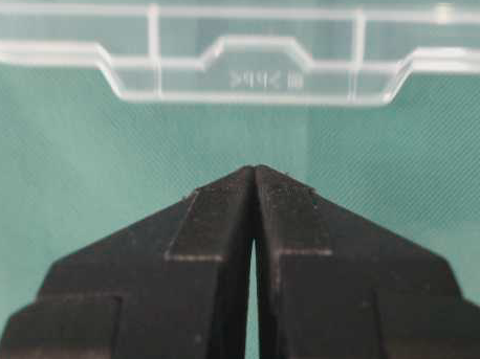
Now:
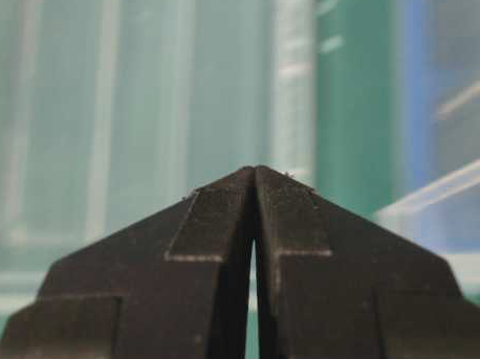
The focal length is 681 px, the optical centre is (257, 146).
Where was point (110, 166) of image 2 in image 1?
out of view
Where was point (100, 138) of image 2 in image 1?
out of view
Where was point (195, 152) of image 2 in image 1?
out of view
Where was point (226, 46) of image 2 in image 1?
out of view
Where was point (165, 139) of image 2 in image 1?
out of view
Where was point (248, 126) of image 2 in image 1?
out of view
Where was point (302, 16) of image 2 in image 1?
out of view
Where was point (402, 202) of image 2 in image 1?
out of view
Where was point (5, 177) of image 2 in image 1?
out of view
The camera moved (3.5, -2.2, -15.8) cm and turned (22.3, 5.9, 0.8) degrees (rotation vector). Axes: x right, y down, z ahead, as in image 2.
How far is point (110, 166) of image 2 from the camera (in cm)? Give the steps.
Match in image 1: out of view, so can't triangulate
Estimated depth ~ 37.7 cm
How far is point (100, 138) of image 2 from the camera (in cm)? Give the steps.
Match in image 1: out of view, so can't triangulate
Estimated depth ~ 38.0 cm
